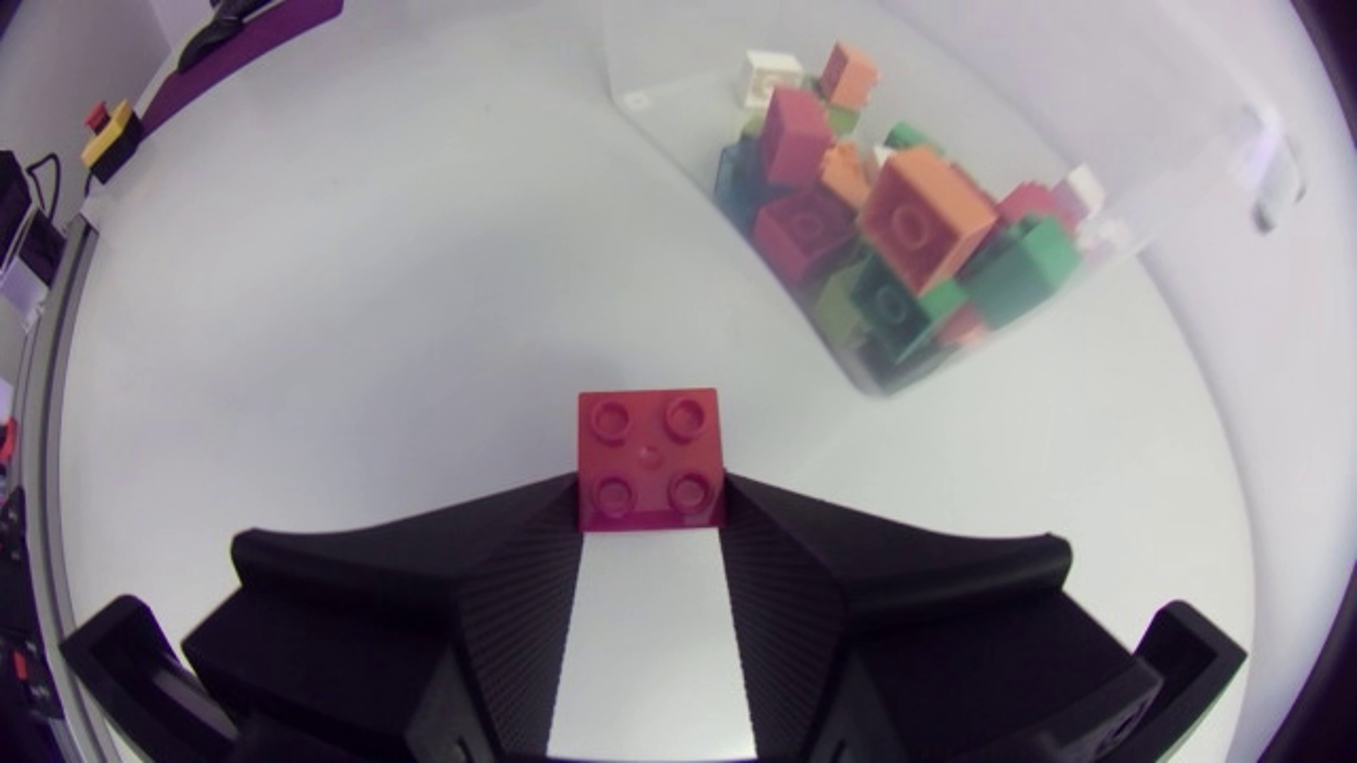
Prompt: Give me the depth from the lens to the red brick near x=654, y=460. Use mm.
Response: It's roughly 99 millimeters from the lens.

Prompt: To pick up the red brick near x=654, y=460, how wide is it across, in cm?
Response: Just about 3.0 centimeters.

